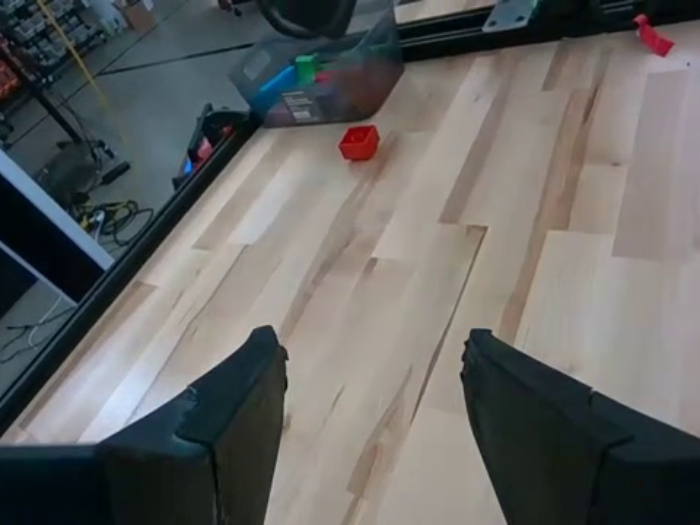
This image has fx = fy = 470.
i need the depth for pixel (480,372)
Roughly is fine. 93 mm
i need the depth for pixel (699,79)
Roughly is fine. 398 mm
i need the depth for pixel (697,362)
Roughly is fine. 257 mm
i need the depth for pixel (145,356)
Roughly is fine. 420 mm
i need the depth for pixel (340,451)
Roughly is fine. 295 mm
